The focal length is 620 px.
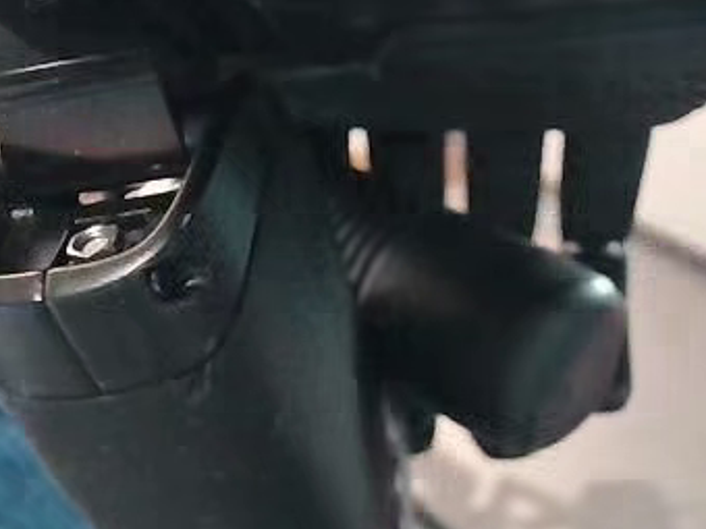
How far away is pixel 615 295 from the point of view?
90 millimetres

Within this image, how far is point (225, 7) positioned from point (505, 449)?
2.58 inches

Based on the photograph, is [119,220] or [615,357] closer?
[119,220]

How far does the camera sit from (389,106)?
0.230ft

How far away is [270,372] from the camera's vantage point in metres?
0.066

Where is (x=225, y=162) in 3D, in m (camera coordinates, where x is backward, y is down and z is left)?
(-0.062, -0.009, 0.012)

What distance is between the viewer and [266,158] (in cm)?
6.7

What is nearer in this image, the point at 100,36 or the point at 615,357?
the point at 100,36

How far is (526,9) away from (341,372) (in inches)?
1.72

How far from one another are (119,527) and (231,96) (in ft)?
0.163

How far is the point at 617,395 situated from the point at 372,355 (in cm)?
5.1

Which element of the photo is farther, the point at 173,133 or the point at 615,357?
the point at 615,357

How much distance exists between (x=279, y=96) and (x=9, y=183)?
28 mm

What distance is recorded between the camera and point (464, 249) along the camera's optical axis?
3.64 inches

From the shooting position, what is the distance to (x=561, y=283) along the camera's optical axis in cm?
8.5

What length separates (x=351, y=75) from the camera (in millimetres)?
68

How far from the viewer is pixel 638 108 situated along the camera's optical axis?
0.068 m

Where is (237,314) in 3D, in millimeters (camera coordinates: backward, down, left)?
(-63, 5, 11)

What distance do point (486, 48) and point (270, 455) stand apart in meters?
0.048

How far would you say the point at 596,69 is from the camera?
0.200ft

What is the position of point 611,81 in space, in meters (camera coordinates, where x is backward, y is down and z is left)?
(-0.062, -0.018, -0.026)
